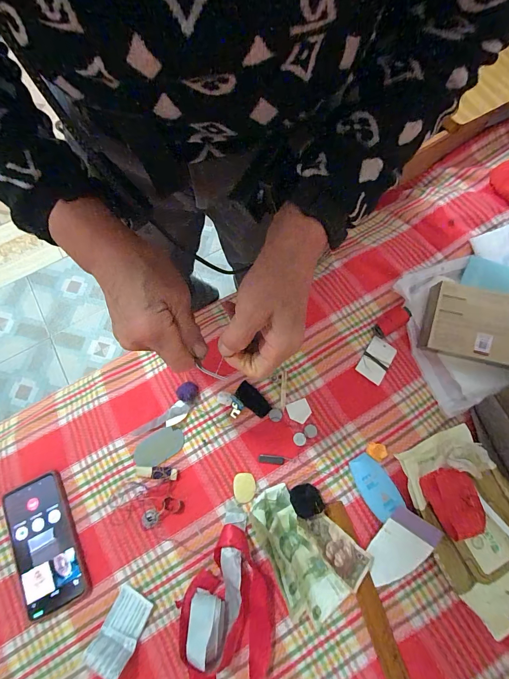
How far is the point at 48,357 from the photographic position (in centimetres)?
118.7

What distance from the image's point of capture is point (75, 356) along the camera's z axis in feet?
3.876

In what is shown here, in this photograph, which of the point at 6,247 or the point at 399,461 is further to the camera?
the point at 6,247

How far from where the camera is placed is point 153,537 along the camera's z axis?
426mm

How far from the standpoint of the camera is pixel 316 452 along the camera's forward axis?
1.493 ft

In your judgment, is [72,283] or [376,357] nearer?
[376,357]

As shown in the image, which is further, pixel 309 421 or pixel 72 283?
pixel 72 283

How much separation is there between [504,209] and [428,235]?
124 mm

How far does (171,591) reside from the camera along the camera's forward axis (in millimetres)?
411

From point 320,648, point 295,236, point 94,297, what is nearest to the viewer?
point 295,236

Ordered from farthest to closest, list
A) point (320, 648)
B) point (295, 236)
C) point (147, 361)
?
point (147, 361), point (320, 648), point (295, 236)

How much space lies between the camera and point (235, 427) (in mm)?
467

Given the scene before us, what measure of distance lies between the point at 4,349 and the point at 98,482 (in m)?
1.065

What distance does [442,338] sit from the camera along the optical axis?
47.1cm

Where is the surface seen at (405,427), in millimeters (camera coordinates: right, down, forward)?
(220, 128, 466)

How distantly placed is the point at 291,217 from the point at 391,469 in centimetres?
37.3

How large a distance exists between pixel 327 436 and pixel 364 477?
0.232 feet

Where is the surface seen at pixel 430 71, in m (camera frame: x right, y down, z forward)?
(0.127, -0.193, 0.230)

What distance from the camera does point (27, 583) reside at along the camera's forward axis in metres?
0.408

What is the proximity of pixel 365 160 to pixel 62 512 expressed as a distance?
0.547 m

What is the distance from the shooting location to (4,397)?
1.147 metres

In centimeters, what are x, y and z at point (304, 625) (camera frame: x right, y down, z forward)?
(6.2, 35.7, 40.0)

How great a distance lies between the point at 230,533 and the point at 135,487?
0.476 feet
